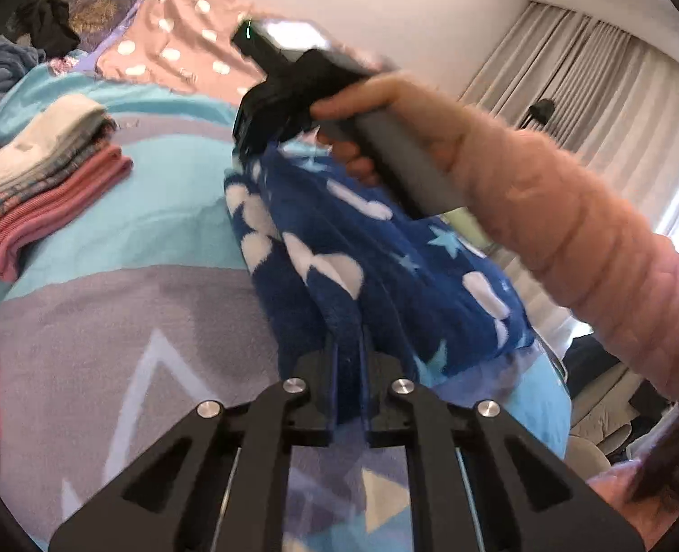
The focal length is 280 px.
Q1. Any idea how far the spot at pixel (292, 392) is from the spot at pixel (458, 63)? (Unit: meters) Leave out the unit.
A1. 2.047

Q2. What is the depth value of the spot at pixel (392, 390)? (Unit: meters) Leave out the unit.
A2. 0.076

Q3. Distance of the spot at pixel (447, 454) from camera < 0.03 m?
A3. no

Q4. Report the point-to-point distance between the spot at pixel (392, 380) and the spot at pixel (447, 454). (Unit: meters) Leave out the unit.
A4. 0.036

Q5. Estimate the distance between the camera and the spot at pixel (458, 63). (Unit: meters) Leave out the unit.
A5. 1.312

Q6. Camera-wise, the spot at pixel (392, 380) or the spot at pixel (166, 142), which is closer?
A6. spot at pixel (392, 380)

